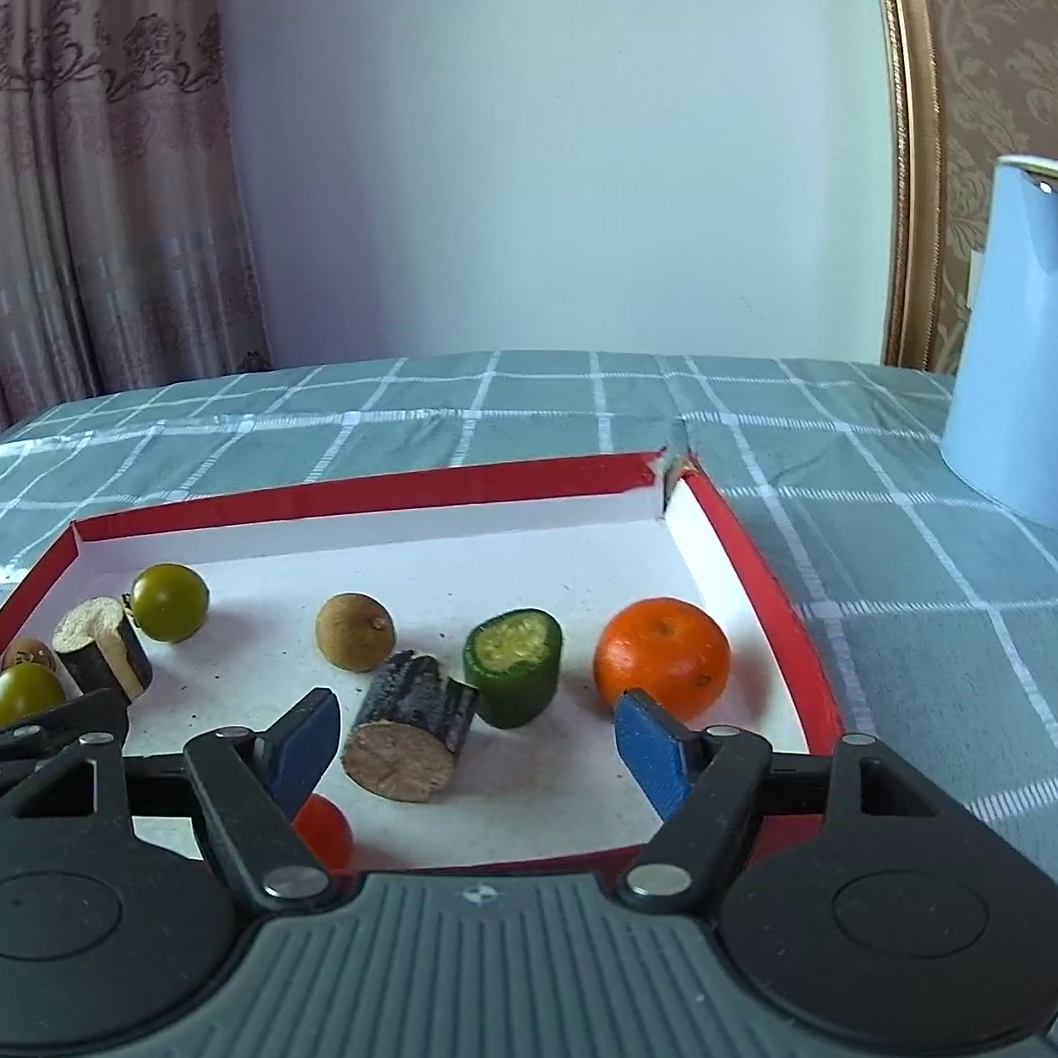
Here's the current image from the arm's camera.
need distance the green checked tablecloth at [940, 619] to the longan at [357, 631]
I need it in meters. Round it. I get 0.25 m.
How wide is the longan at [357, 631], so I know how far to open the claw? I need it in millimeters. About 30 mm across.
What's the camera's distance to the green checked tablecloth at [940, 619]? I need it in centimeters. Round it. Its depth is about 22 cm.
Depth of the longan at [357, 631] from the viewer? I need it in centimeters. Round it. Depth: 22 cm.
